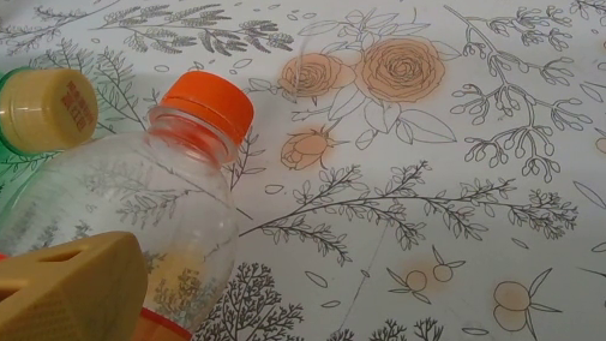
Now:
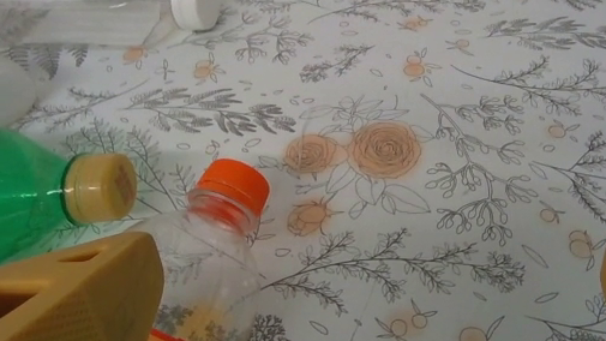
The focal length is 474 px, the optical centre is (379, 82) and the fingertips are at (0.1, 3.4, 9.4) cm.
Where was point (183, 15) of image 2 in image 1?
out of view
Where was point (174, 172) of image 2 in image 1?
[149, 97]
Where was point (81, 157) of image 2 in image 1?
[19, 71]
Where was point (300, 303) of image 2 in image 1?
[294, 249]
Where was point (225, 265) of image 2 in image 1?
[198, 203]
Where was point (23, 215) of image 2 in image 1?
out of view
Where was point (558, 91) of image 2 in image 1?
out of view
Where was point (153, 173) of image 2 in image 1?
[125, 99]
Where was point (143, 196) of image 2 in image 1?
[112, 124]
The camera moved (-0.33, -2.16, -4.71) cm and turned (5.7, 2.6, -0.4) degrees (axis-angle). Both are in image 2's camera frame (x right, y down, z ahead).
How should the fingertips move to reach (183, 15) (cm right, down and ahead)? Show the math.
Match in image 1: out of view, so can't triangulate
Estimated depth ≈ 31.4 cm
Right of the camera = (x − centre x) × depth / focal length = (183 − 379) × 31.4 / 474 = -13.0 cm
Down from the camera = (y − centre y) × depth / focal length = (15 − 82) × 31.4 / 474 = -4.4 cm
From the fingertips = (right, down, depth) − fingertips = (-13.0, -4.4, 31.4) − (0.1, 3.4, 9.4) = (-13.1, -7.8, 22.0) cm
Between the fingers? no
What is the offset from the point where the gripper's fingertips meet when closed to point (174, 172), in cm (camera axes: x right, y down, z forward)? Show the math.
Match in image 1: (149, 97)
Lens distortion: small
Corrected for the turn = (149, 97) rotated by (-5.7, -2.6, 0.4) degrees = (120, 144)
Shift in x = 120 − 174 = -54 px
Pixels from centre = 120 − 379 = -259 px
Depth = (focal length × move right − pixels from centre × move ahead) / shift = (474 × (-0.33) − (-259) × (-4.71)) / (-54) = (-156.42 − 1219.89) / (-54) = -1376.31 / (-54) = 25.5 cm
Right of the camera = (x − centre x) × depth / focal length = (174 − 379) × 25.5 / 474 = -11.0 cm
Down from the camera = (y − centre y) × depth / focal length = (172 − 82) × 25.5 / 474 = 4.8 cm
From the fingertips = (right, down, depth) − fingertips = (-11.0, 4.8, 25.5) − (0.1, 3.4, 9.4) = (-11.1, 1.4, 16.1) cm
Between the fingers? no
